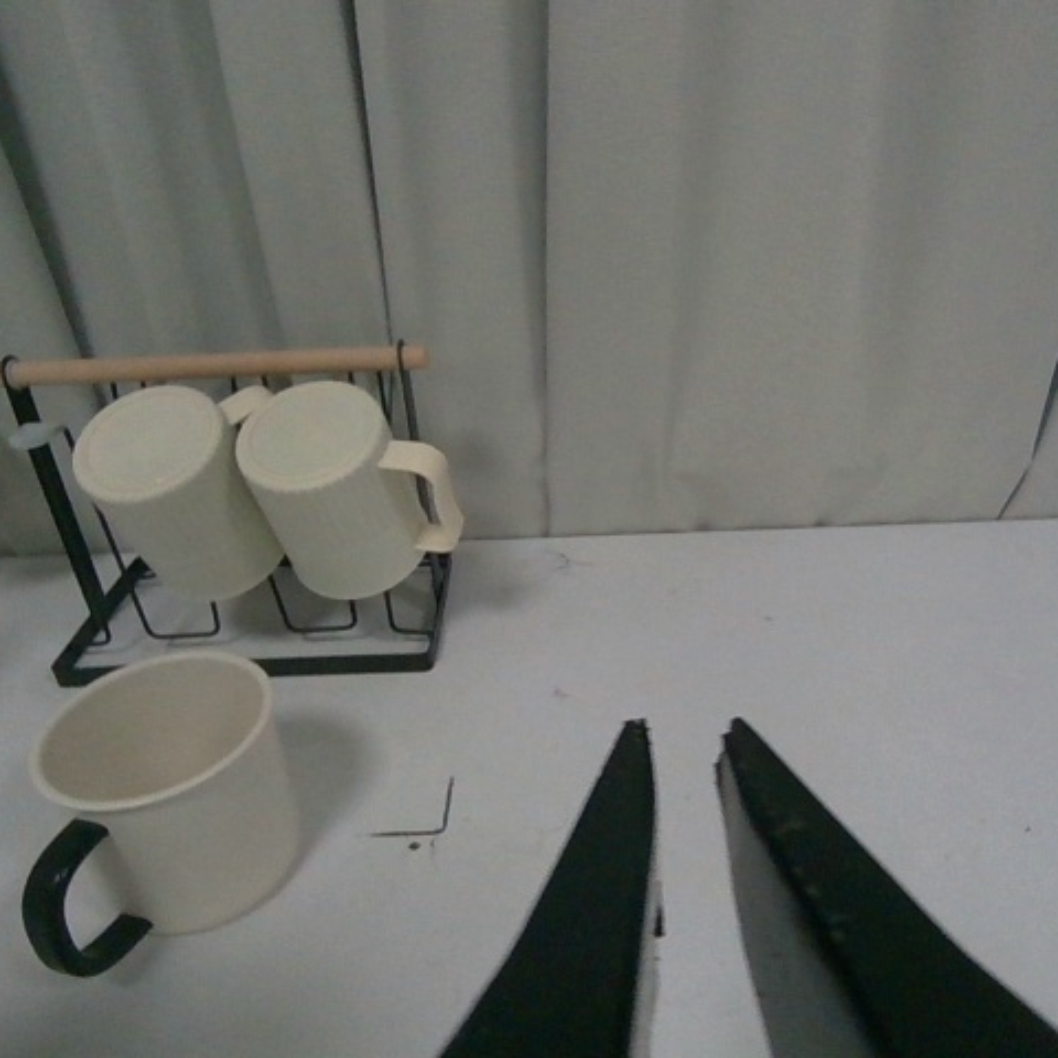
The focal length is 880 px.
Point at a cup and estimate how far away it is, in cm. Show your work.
Location: (166, 765)
Endpoints: (118, 670), (175, 933)
Size in the image = √((175 − 118)² + (933 − 670)²) = 269 px
Physical size ≈ 11.4 cm
Depth = focal length × physical size ÷ size in the image = 880 × 11.4 ÷ 269 = 37.3 cm
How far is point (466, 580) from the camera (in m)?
0.60
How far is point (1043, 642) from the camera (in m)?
0.53
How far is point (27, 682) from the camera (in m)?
0.53
